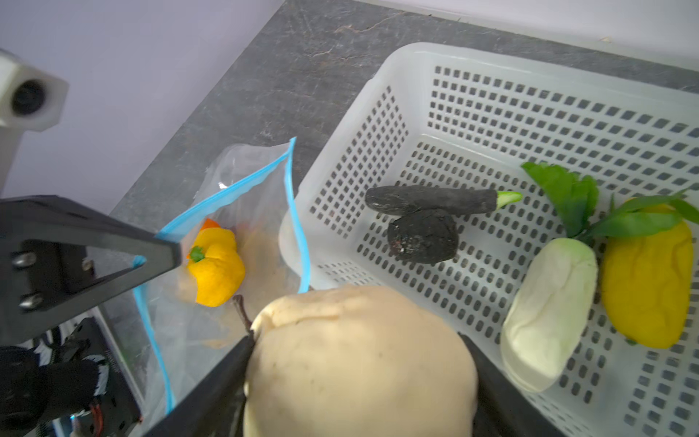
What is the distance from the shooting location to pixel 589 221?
26.2 cm

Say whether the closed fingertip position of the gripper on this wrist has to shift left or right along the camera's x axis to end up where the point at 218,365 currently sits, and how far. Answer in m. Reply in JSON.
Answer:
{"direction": "left", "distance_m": 0.039}

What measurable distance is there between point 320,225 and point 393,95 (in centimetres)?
16.7

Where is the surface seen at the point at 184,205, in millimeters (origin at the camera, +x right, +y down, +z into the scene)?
(-304, -6, 440)

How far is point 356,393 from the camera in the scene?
2.40 inches

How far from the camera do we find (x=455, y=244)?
0.249m

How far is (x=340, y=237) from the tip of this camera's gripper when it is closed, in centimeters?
20.8

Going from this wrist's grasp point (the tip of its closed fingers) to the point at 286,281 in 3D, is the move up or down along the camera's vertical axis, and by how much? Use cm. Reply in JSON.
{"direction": "down", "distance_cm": 4.2}

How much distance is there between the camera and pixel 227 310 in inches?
13.64

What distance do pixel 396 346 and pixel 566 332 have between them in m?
0.219

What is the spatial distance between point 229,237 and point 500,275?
32.9 centimetres

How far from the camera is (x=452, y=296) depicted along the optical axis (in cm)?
27.5

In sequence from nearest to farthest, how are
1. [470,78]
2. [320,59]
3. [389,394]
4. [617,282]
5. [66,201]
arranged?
[389,394]
[66,201]
[617,282]
[470,78]
[320,59]

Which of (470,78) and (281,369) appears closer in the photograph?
(281,369)

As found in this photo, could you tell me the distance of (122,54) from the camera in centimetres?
45.2

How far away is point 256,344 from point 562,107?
30.0 cm

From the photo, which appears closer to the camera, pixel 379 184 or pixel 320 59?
pixel 379 184

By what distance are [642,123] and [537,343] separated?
19.0 cm

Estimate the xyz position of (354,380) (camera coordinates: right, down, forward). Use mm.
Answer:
(0, 41, 62)

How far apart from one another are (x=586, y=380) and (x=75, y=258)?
16.10 inches

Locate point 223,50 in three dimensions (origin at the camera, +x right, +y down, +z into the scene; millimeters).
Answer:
(-302, -346, 569)

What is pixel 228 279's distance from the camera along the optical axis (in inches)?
11.23

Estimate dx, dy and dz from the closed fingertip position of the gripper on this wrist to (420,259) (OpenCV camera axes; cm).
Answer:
(6.8, -0.4, 15.2)

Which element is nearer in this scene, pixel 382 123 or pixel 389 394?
pixel 389 394

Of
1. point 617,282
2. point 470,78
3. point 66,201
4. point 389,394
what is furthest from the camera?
point 470,78

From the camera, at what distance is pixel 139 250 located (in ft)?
0.483

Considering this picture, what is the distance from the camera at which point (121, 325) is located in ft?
1.279
